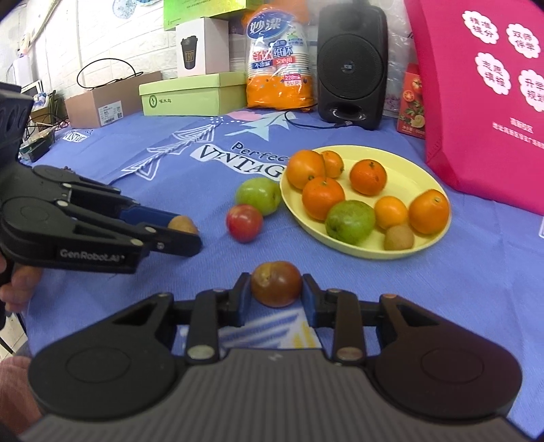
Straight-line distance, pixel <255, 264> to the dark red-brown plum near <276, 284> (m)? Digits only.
0.070
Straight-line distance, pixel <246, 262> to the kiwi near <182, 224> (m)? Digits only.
0.060
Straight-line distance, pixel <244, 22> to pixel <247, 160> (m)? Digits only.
0.410
